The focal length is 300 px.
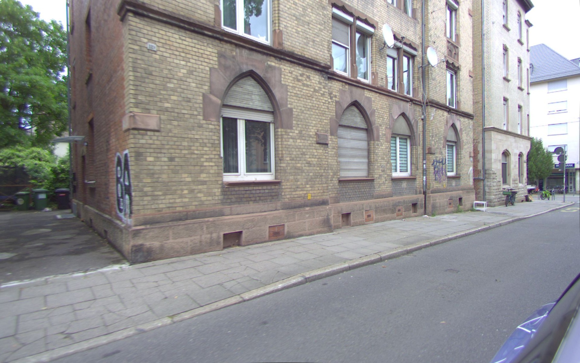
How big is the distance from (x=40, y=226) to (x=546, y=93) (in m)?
55.9

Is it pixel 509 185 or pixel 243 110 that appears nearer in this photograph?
pixel 243 110

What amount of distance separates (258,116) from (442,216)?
9.46 m

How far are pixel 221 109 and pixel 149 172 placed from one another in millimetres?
2069

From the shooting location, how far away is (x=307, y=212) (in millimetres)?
8037

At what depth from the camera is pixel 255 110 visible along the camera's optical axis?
24.0ft

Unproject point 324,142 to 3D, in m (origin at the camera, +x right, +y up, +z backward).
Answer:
(1.10, 0.99, -8.57)

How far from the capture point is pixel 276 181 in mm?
7426

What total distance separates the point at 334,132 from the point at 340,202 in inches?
82.2

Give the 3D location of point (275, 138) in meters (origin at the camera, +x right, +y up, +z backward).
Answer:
(-0.28, 0.98, -7.71)

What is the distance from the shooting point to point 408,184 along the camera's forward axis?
1218 centimetres

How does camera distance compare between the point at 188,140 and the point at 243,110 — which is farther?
the point at 243,110

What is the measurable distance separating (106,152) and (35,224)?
18.6ft

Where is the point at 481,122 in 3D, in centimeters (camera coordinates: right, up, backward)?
(1213, 332, -1867)

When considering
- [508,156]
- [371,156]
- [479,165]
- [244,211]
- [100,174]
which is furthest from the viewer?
[508,156]

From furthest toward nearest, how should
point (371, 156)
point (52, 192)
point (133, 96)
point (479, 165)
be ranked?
1. point (479, 165)
2. point (52, 192)
3. point (371, 156)
4. point (133, 96)

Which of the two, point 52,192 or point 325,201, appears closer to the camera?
point 325,201

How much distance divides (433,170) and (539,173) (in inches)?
1444

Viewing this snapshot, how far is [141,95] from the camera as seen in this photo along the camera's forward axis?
549 centimetres

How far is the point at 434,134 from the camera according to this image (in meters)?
13.0

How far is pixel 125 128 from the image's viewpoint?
5505 millimetres

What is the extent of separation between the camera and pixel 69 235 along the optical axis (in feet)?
27.1

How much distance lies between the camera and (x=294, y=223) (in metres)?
7.75
